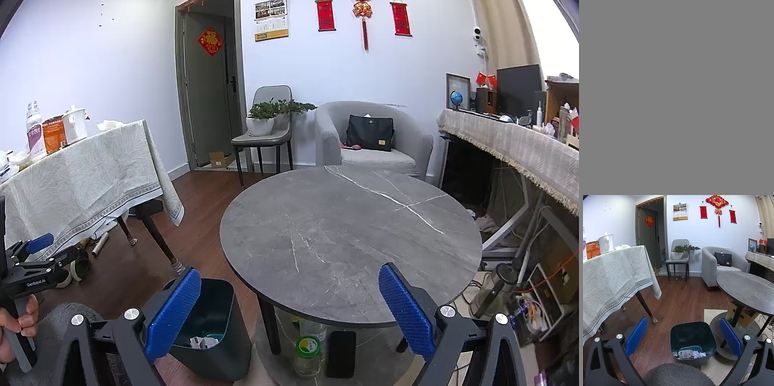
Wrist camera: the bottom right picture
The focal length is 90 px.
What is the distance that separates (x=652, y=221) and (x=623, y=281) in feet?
8.70

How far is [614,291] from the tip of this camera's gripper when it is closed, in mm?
387

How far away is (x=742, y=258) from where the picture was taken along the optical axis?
1.13m

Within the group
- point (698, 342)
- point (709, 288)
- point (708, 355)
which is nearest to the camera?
point (708, 355)

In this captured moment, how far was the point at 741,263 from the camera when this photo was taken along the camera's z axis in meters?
1.13

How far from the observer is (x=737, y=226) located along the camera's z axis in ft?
3.94

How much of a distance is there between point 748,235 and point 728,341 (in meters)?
2.19

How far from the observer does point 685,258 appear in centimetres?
165.2

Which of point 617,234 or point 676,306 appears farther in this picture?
point 617,234

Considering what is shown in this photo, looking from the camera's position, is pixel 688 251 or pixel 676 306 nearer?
pixel 676 306

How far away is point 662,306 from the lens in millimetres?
1102

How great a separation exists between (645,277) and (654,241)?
2.38m

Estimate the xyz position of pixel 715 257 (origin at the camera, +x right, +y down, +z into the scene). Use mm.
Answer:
(651, -595, 1416)

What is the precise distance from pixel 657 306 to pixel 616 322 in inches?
22.67

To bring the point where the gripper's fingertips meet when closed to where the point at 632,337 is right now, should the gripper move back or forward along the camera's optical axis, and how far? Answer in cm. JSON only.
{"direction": "back", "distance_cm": 5.6}

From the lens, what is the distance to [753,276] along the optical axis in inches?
18.85

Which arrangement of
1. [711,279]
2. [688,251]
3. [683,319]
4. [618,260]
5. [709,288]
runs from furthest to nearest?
[688,251] > [709,288] > [711,279] > [683,319] > [618,260]

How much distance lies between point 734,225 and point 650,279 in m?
1.93

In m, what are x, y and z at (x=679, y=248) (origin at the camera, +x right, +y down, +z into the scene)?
(0.005, -0.696, 1.400)

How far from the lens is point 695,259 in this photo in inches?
71.37

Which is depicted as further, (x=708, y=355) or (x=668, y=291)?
(x=668, y=291)

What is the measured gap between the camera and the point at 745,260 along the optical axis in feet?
3.51

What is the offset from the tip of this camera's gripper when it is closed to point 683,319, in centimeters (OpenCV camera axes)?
(4.6, 26.2, 75.5)

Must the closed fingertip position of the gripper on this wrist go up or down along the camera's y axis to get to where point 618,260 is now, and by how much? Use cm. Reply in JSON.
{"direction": "up", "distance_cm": 18.7}

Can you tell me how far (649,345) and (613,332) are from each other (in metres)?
0.48

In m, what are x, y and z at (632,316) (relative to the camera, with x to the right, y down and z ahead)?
(-0.555, 0.305, 0.955)

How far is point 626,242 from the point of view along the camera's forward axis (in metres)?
1.62
